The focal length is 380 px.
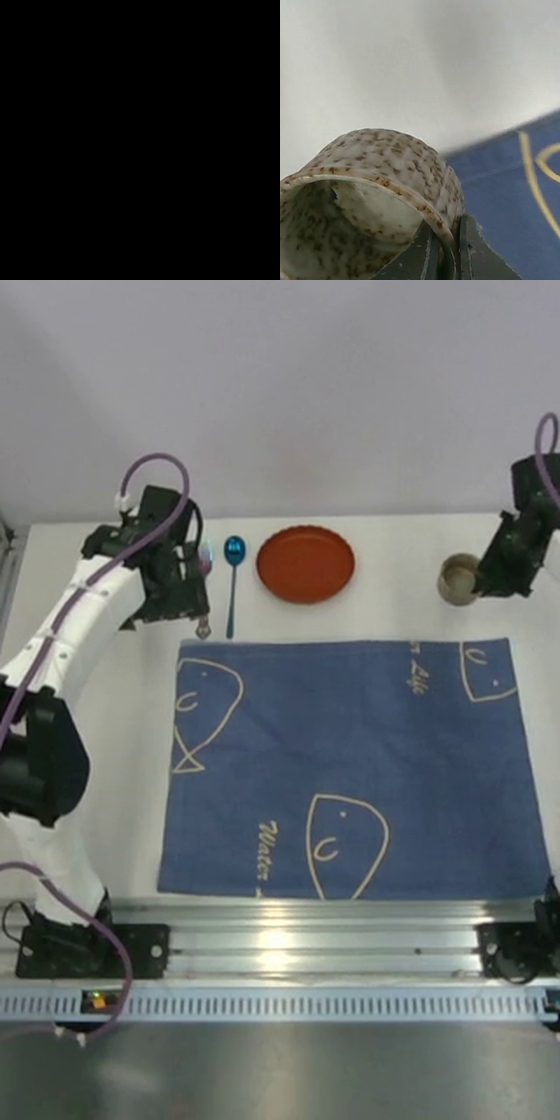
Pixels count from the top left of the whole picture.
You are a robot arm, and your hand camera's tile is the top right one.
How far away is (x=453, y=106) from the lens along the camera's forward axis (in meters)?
0.271

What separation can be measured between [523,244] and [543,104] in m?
0.111

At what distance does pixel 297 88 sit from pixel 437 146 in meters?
0.125

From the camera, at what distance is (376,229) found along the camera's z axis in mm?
166

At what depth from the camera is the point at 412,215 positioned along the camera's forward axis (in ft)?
0.522

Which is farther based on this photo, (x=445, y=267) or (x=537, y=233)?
(x=537, y=233)

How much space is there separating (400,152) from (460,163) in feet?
0.502

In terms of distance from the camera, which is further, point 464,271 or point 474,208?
point 474,208

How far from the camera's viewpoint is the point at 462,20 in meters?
0.251

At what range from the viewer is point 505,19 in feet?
0.786

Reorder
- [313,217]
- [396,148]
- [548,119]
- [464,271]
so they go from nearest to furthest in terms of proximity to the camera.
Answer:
[464,271] < [396,148] < [313,217] < [548,119]

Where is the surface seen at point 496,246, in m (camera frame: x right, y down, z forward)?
(0.061, 0.085, 0.292)

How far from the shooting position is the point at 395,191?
0.111m

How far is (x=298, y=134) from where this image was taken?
0.335 m

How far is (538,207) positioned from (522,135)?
0.056m

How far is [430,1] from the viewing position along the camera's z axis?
25.5 centimetres

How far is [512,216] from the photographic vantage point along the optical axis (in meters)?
0.277

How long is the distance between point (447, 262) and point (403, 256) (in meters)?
0.012

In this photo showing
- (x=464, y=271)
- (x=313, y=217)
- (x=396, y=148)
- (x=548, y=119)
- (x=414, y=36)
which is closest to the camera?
(x=464, y=271)

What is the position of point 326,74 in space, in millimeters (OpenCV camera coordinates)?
(-71, -50, 305)

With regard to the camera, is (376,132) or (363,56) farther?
(363,56)

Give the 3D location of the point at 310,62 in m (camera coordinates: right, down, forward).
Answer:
(-0.084, -0.060, 0.307)
